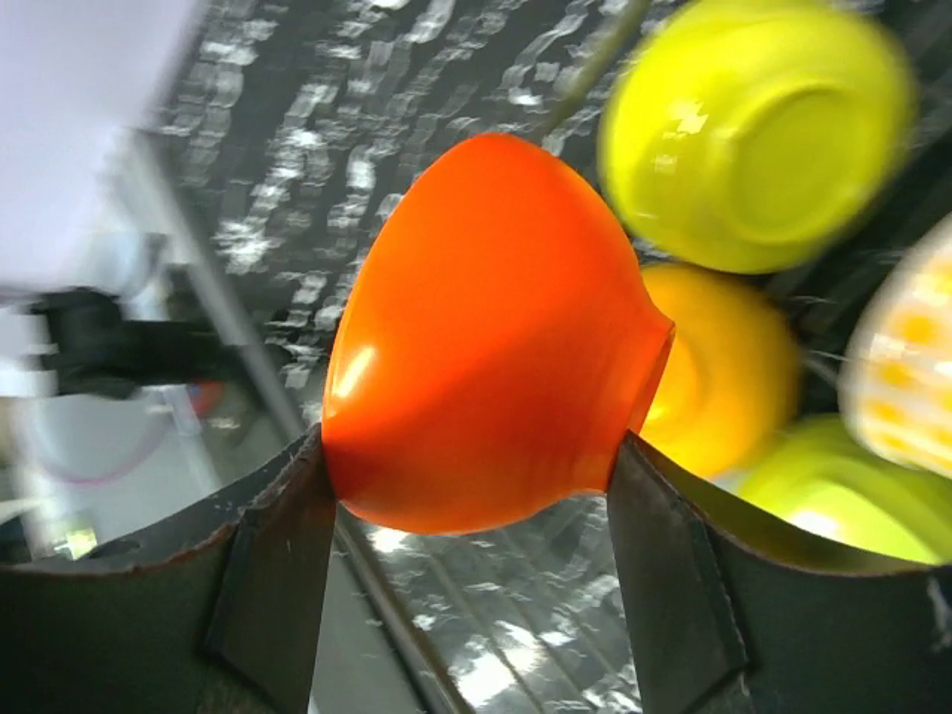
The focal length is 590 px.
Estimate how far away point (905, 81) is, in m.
0.26
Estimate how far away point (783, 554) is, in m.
0.07
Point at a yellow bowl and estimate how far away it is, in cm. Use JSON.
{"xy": [754, 125], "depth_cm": 19.6}
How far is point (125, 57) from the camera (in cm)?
61.4
